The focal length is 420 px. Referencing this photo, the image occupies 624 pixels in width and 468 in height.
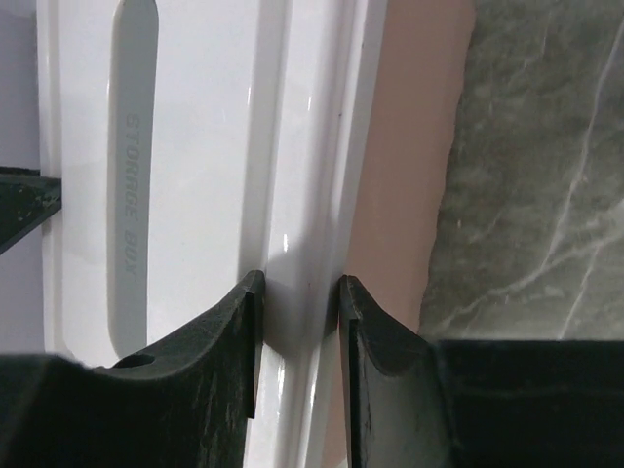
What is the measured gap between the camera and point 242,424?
4.63 inches

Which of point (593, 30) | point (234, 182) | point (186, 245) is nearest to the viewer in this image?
point (234, 182)

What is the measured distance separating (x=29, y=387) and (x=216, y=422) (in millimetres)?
58

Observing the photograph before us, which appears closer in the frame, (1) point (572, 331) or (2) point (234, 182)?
(2) point (234, 182)

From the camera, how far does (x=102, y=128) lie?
203mm

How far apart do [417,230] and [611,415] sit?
20.8 centimetres

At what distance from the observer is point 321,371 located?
148 mm

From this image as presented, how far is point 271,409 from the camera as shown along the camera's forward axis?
15.0cm

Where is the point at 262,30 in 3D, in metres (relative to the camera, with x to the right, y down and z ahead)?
(-0.016, -0.065, 0.134)

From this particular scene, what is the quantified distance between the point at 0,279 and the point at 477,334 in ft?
2.277

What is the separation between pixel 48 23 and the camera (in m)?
0.225

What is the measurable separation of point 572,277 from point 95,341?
25.6cm

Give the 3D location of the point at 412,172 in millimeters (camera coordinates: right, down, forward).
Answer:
(51, -31, 212)

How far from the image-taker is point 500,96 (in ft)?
0.744

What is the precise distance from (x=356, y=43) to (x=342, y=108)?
19mm

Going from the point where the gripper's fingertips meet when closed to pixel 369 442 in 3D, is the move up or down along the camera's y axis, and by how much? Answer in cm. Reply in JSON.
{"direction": "down", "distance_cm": 2.5}

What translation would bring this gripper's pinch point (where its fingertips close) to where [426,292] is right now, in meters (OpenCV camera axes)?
(0.076, 0.019, 0.120)

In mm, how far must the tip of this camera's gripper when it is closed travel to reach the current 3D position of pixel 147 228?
83

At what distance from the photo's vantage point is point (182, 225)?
172 millimetres

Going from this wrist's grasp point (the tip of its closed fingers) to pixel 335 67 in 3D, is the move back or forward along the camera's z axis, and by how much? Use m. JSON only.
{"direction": "back", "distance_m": 0.026}

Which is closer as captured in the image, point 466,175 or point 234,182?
point 234,182

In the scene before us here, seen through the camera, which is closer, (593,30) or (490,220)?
(593,30)

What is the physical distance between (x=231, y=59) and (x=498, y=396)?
0.139m

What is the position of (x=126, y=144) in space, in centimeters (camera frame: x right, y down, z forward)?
(-8.4, -4.0, 19.2)

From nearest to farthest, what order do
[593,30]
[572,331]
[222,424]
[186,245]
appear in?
[222,424] < [186,245] < [593,30] < [572,331]

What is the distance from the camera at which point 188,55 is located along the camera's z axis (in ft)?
0.517

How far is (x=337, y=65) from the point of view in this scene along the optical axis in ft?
0.404
